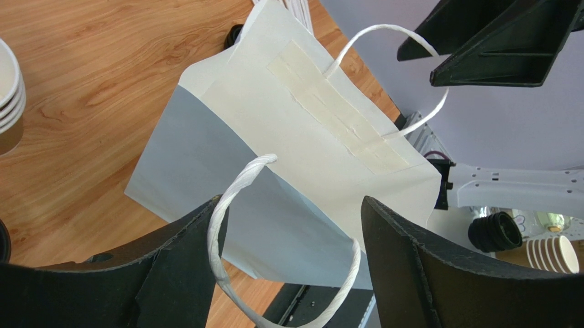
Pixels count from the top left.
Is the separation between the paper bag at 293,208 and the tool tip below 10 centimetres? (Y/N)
Y
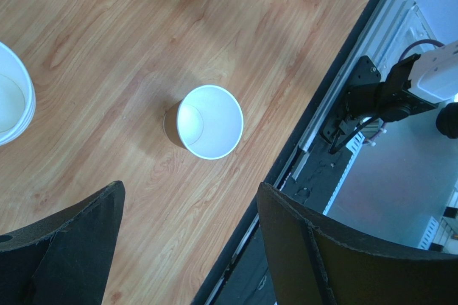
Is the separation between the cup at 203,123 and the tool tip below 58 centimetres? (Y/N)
Y
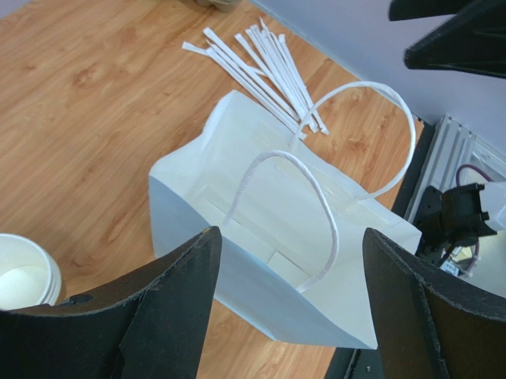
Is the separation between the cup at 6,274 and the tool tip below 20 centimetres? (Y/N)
N
